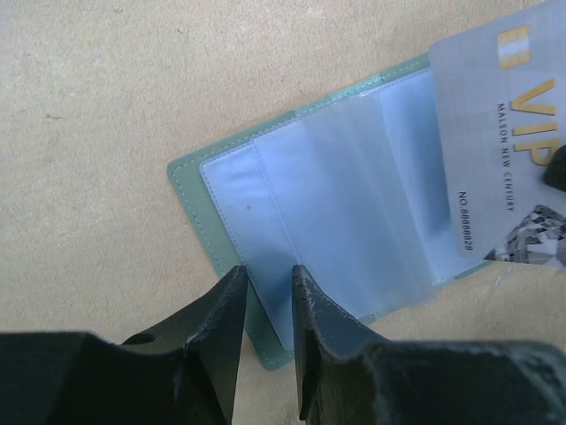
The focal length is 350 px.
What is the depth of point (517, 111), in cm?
11.2
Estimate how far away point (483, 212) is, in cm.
12.8
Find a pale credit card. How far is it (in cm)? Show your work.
Pixel: (500, 71)
Edge pixels: (497, 20), (497, 258)
Size in the image = 258 - 20 = 238 px
Physical size: about 8.2 cm
Depth = focal length * physical size / size in the image = 350 * 8.2 / 238 = 12.1 cm
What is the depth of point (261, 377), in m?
0.162
